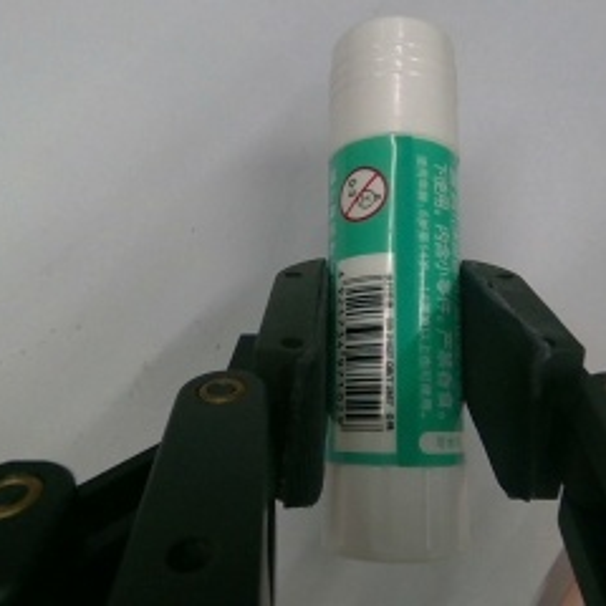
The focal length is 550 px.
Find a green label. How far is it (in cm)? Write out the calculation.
Location: (395, 246)
Opposite edges: (395, 137), (395, 463)
Span in the image = 463 − 137 = 326 px
True span ≈ 5.0 cm
Depth = focal length × true span ÷ span in the image = 550 × 5.0 ÷ 326 = 8.4 cm
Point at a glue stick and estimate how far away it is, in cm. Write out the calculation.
Location: (395, 445)
Opposite edges: (332, 289), (455, 289)
Span in the image = 455 − 332 = 123 px
True span ≈ 1.9 cm
Depth = focal length × true span ÷ span in the image = 550 × 1.9 ÷ 123 = 8.5 cm
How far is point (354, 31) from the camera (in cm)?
9.1
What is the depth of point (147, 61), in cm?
14.9
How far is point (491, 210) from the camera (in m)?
0.151
